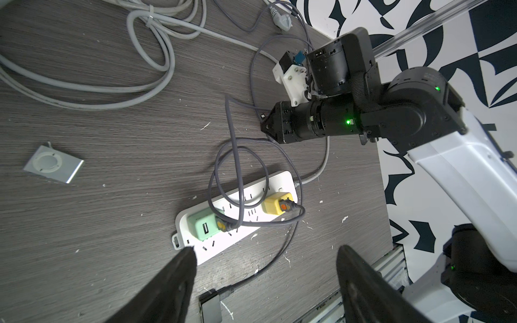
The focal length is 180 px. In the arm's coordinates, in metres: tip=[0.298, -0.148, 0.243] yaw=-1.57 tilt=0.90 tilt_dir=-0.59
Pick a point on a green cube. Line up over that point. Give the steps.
Green cube: pixel (202, 228)
Going straight down, the gripper lands at: (182, 223)
Gap right in the image ≈ 0.016 m
Gap up in the image ≈ -0.002 m
Image right, in the arm's axes = (cos(yaw), sin(yaw)) = (cos(-1.57), sin(-1.57)) = (0.001, -1.000)
Image up, in the arm's axes = (-sin(yaw), cos(yaw)) = (1.000, 0.001)
Move = gap right × image right + gap up × image up = 0.016 × (0.001, -1.000) + (-0.002) × (1.000, 0.001) = (-0.002, -0.016) m
New position = tip + move = (0.298, -0.148) + (-0.002, -0.016) = (0.296, -0.164) m
Distance to move = √((-0.002)² + (-0.016)²) = 0.016 m
Lined up before moving (within 0.02 m)? 0.016 < 0.02, so yes
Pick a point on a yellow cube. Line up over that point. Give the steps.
Yellow cube: pixel (275, 207)
Going straight down, the gripper lands at: (182, 223)
Gap right in the image ≈ 0.135 m
Gap up in the image ≈ 0.020 m
Image right, in the arm's axes = (cos(yaw), sin(yaw)) = (cos(-1.57), sin(-1.57)) = (0.001, -1.000)
Image up, in the arm's axes = (-sin(yaw), cos(yaw)) = (1.000, 0.001)
Move = gap right × image right + gap up × image up = 0.135 × (0.001, -1.000) + 0.020 × (1.000, 0.001) = (0.020, -0.135) m
New position = tip + move = (0.298, -0.148) + (0.020, -0.135) = (0.318, -0.283) m
Distance to move = √(0.020² + (-0.135)²) = 0.136 m
Lined up before moving (within 0.02 m)? 0.136 ≥ 0.02, so no
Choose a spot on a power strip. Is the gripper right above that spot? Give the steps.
Power strip: pixel (279, 179)
Going straight down, the gripper lands at: (182, 223)
Gap right in the image ≈ 0.178 m
Gap up in the image ≈ 0.071 m
Image right, in the arm's axes = (cos(yaw), sin(yaw)) = (cos(-1.57), sin(-1.57)) = (0.001, -1.000)
Image up, in the arm's axes = (-sin(yaw), cos(yaw)) = (1.000, 0.001)
Move = gap right × image right + gap up × image up = 0.178 × (0.001, -1.000) + 0.071 × (1.000, 0.001) = (0.071, -0.178) m
New position = tip + move = (0.298, -0.148) + (0.071, -0.178) = (0.369, -0.326) m
Distance to move = √(0.071² + (-0.178)²) = 0.192 m
Lined up (within 0.02 m)? 0.192 ≥ 0.02, so no
